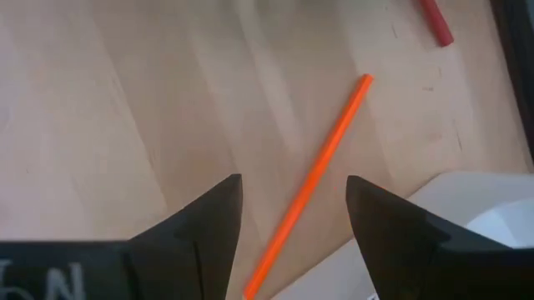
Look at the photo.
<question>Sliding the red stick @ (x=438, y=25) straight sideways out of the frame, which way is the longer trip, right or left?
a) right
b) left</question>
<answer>b)</answer>
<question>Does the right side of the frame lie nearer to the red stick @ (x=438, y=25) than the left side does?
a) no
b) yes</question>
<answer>b)</answer>
